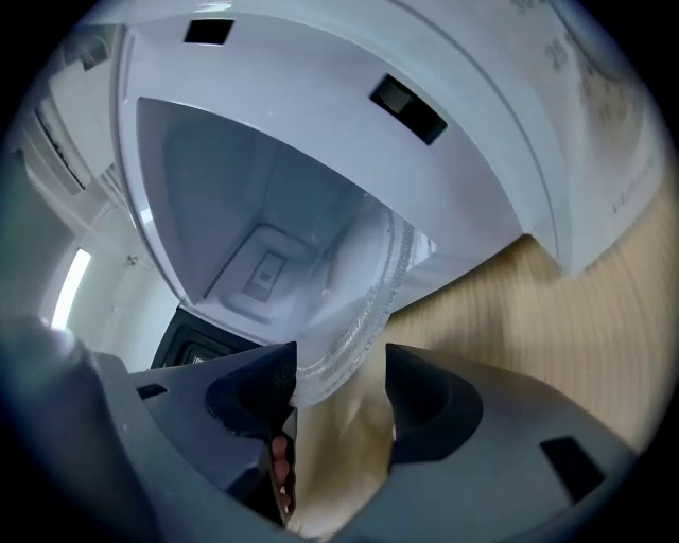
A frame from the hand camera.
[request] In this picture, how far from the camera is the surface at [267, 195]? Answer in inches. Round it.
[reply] Somewhere near 12 inches.
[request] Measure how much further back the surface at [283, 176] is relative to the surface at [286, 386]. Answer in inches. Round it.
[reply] The surface at [283, 176] is farther by 8 inches.
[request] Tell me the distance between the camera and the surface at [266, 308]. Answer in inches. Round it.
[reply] 11 inches.
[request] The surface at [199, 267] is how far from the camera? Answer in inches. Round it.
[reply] 8 inches or so.
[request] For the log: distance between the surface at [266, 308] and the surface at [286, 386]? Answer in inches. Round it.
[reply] ~9 inches
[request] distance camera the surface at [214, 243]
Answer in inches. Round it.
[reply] Maybe 9 inches.
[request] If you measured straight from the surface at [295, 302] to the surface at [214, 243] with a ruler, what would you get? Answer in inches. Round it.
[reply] Close to 7 inches.
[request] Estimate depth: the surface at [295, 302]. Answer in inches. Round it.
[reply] The camera is 12 inches from the surface at [295, 302].
